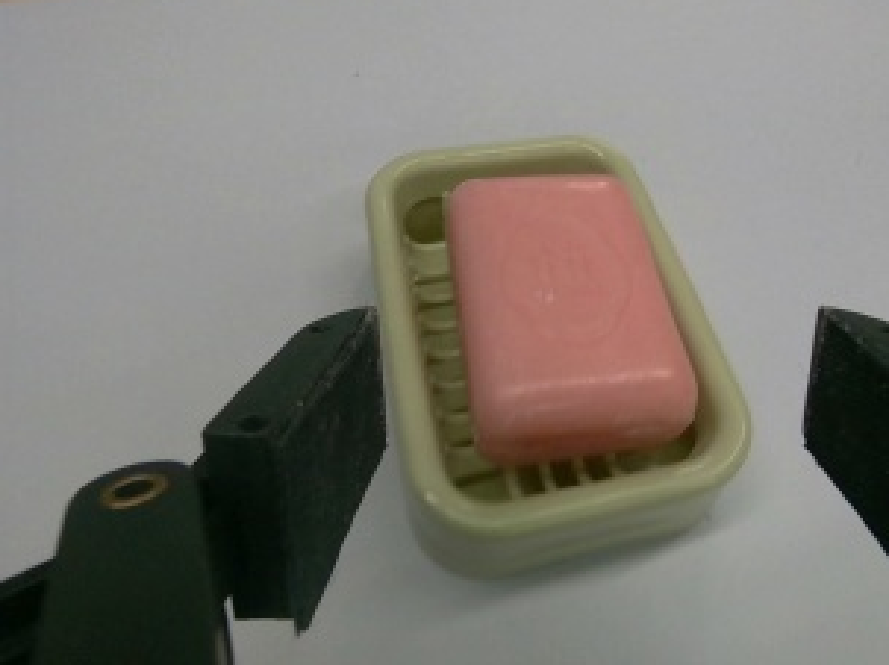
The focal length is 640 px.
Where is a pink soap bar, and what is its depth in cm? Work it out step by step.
Location: (563, 307)
Opposite edges: (462, 327), (666, 298)
Size in pixels = √((666 - 462)² + (327 - 298)²) = 206 px
Actual size ≈ 5.0 cm
Depth = focal length · actual size / size in pixels = 640 · 5.0 / 206 = 15.5 cm
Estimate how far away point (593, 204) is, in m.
0.17
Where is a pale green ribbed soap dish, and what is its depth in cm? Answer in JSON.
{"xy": [407, 207], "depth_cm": 19.7}
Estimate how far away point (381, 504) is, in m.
0.17
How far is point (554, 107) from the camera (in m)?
0.27
